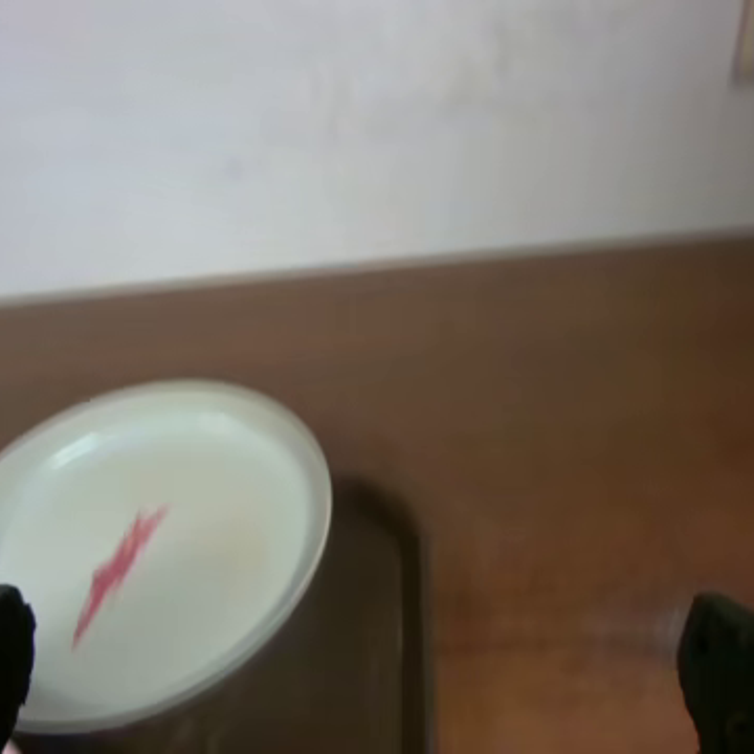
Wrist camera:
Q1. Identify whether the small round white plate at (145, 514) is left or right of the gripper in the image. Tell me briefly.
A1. Left, no doubt.

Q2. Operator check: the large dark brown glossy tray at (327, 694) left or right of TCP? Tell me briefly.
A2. My answer: left.

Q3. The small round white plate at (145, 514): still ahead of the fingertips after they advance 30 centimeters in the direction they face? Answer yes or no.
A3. No.

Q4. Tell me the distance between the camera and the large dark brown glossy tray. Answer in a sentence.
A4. I'd say 26.6 centimeters.

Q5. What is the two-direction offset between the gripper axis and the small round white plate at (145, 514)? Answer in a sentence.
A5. You'd move 10.6 centimeters left and 13.5 centimeters down.

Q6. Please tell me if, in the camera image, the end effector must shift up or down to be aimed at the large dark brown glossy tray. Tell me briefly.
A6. Should be down.

